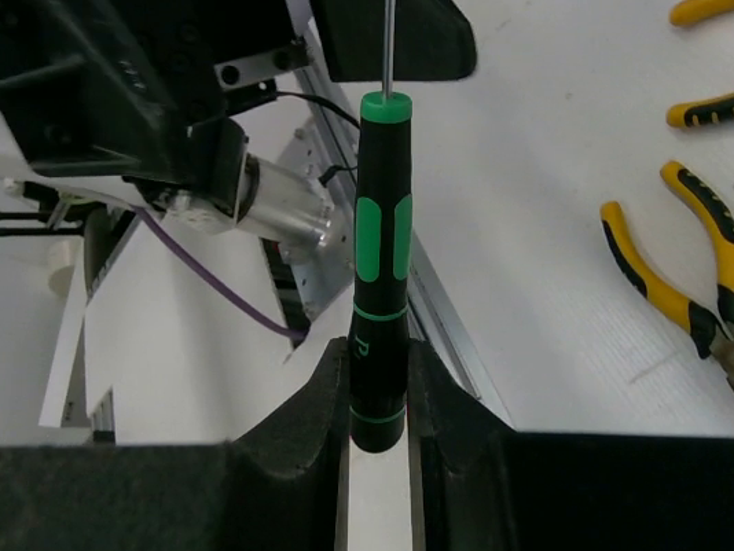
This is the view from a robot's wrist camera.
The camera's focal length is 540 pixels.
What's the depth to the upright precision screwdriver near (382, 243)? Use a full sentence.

Along the camera's viewing axis, the upright precision screwdriver near (382, 243) is 114 millimeters out.

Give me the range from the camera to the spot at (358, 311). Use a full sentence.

The spot at (358, 311) appears at a camera distance of 127 millimeters.

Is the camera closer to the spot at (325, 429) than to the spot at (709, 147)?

yes

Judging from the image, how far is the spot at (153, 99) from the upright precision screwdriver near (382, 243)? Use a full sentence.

A straight line from the spot at (153, 99) to the upright precision screwdriver near (382, 243) would be 54 millimeters long.

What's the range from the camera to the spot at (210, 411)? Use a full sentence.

The spot at (210, 411) lies at roughly 577 millimeters from the camera.

